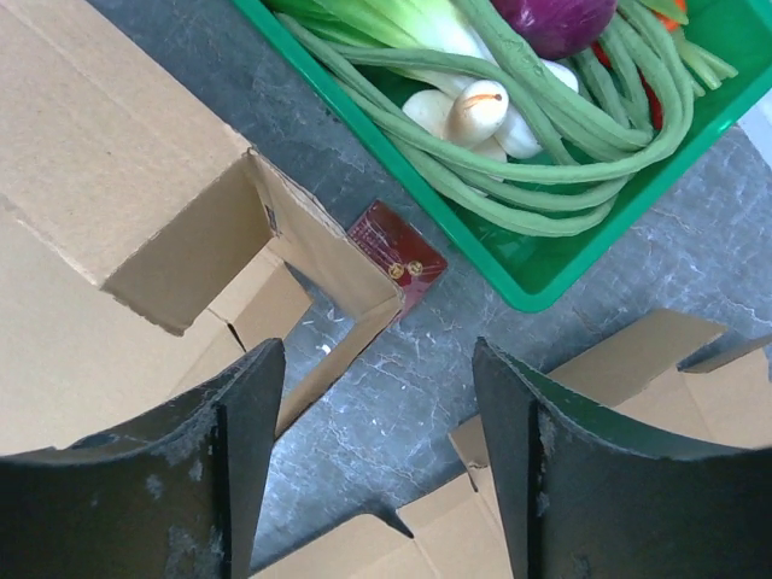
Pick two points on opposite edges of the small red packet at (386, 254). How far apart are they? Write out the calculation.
Real size ≈ 7.0 cm
Edge pixels: (354, 224), (425, 292)
Apparent size = √((425 - 354)² + (292 - 224)²) = 98 px
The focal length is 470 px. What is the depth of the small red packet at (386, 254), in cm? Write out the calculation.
Distance from the camera = focal length · real size / apparent size = 470 · 7.0 / 98 = 33.6 cm
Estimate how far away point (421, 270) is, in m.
0.340
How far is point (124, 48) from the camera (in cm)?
13.8
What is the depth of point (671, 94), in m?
0.284
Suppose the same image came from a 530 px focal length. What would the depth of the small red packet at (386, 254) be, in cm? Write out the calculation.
Distance from the camera = focal length · real size / apparent size = 530 · 7.0 / 98 = 37.9 cm
